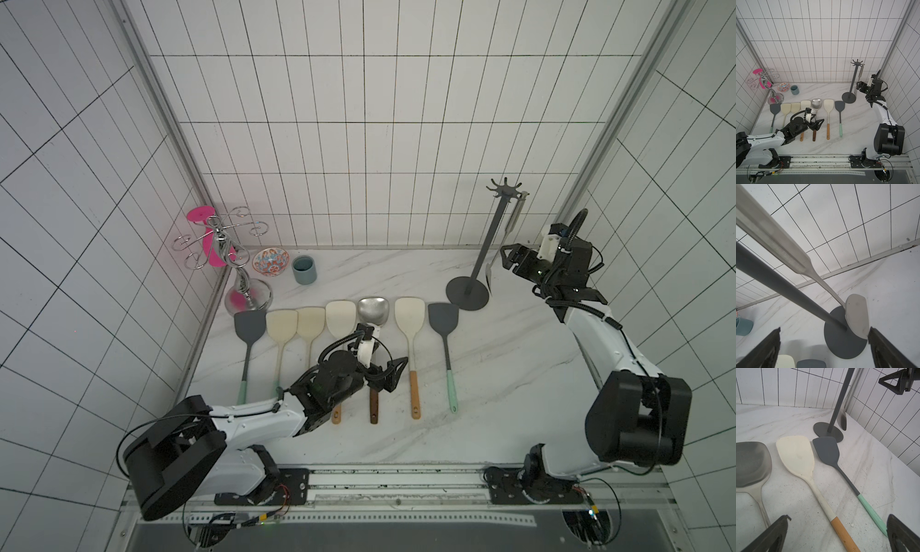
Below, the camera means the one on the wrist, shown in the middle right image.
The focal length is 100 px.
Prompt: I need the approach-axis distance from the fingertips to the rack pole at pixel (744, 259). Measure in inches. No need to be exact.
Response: 1 inch

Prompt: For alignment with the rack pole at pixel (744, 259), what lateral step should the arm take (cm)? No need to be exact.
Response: 7 centimeters to the left

